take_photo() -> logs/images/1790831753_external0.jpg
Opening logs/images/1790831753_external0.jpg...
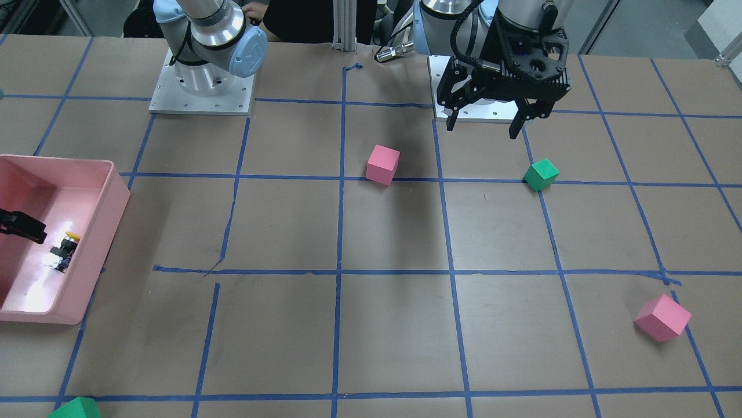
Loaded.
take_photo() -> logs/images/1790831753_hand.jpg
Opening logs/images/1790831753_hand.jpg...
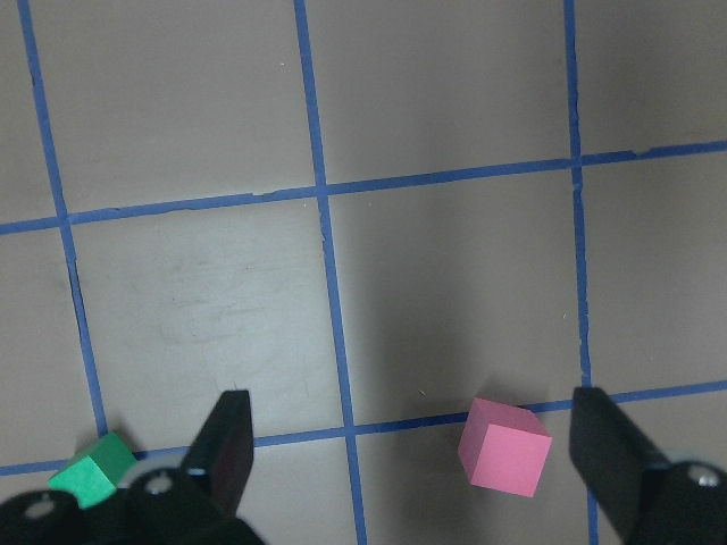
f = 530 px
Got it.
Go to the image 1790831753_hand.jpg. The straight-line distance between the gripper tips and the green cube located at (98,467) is 42.8 cm.
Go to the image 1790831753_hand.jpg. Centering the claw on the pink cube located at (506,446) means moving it 10.1 cm to the right and 18.0 cm down.
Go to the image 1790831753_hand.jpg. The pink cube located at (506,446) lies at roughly 47.4 cm from the camera.
